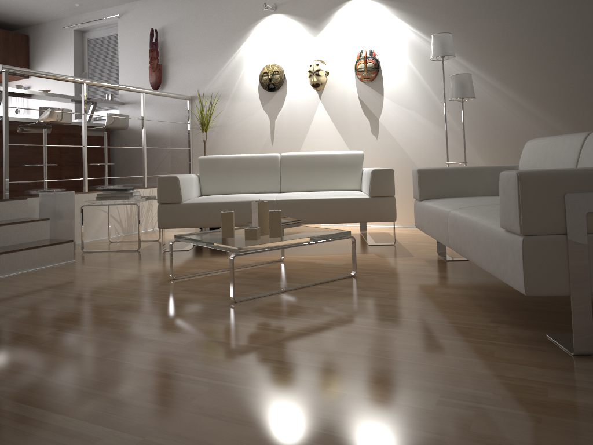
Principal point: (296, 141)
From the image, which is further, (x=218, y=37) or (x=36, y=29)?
(x=36, y=29)

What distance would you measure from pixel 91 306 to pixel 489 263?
176 cm

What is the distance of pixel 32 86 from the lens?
24.3ft

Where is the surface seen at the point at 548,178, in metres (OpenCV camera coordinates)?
(0.79, 0.12, 1.60)

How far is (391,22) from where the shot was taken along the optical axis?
495cm

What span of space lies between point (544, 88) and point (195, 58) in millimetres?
3772

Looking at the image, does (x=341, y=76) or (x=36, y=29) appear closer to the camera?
(x=341, y=76)

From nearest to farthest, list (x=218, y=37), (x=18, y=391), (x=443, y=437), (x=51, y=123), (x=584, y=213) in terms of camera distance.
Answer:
(x=443, y=437) → (x=18, y=391) → (x=584, y=213) → (x=51, y=123) → (x=218, y=37)

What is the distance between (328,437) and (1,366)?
3.78 feet

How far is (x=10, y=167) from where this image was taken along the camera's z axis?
5334mm

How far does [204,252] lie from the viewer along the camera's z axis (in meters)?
3.76

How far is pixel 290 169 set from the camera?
438 cm

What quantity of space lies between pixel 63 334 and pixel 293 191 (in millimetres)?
2556

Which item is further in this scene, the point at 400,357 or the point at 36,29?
the point at 36,29

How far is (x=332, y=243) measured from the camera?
4.02 metres

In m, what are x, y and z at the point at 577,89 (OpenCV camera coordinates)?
(2.33, -0.43, 4.21)

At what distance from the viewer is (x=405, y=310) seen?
2116 millimetres

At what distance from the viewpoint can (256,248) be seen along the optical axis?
242 cm

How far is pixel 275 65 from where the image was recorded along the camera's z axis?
5500mm

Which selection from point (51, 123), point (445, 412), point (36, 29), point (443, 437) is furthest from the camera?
point (36, 29)

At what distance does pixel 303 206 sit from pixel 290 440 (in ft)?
8.49

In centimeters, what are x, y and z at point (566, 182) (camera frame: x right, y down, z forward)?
(85, 13, 159)

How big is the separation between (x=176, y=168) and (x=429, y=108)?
3.10 metres
